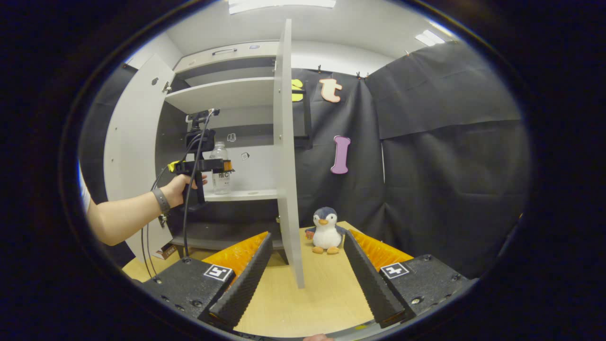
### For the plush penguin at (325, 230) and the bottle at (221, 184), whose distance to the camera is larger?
the plush penguin

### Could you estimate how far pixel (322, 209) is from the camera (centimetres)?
64.1 centimetres

